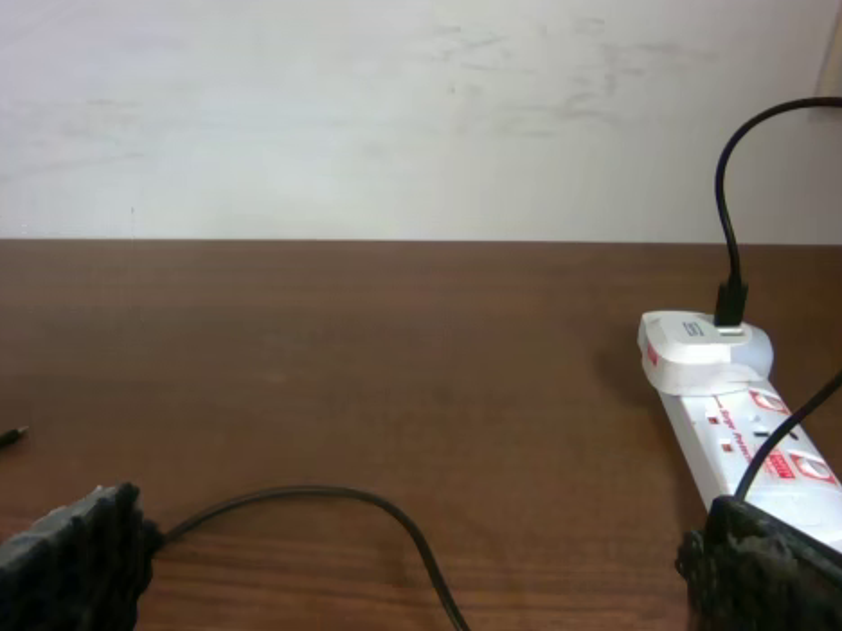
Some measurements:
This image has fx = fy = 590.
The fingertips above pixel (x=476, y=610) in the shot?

Yes.

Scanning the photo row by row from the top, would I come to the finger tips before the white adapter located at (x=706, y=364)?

No.

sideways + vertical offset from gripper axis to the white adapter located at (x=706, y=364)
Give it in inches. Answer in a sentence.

The alignment correction needed for the white adapter located at (x=706, y=364) in the gripper's own frame is 6.3 inches right and 3.9 inches down.

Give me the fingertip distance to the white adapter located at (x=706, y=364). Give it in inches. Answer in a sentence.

The straight-line distance between the gripper tips and the white adapter located at (x=706, y=364) is 11.5 inches.

